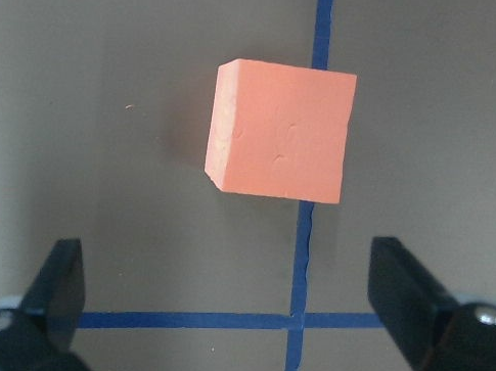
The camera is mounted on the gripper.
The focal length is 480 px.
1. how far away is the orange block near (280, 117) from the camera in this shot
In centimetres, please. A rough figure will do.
22 cm
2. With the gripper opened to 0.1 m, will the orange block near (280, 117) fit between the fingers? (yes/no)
yes
